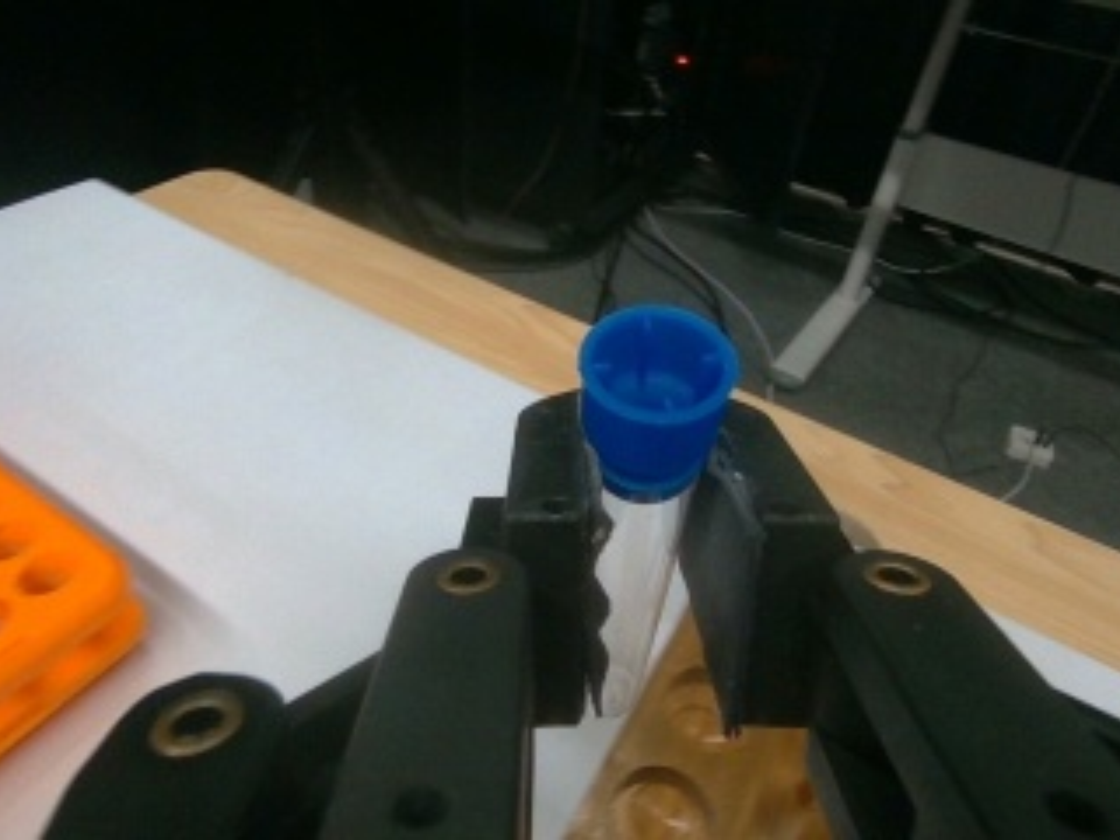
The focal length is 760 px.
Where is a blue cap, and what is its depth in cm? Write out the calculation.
Pixel: (659, 362)
Edge pixels: (658, 306), (658, 495)
Apparent span = 495 - 306 = 189 px
Actual span ~ 1.9 cm
Depth = focal length * actual span / apparent span = 760 * 1.9 / 189 = 7.6 cm
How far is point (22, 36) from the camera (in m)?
1.052
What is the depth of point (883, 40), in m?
1.703
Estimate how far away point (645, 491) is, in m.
0.076
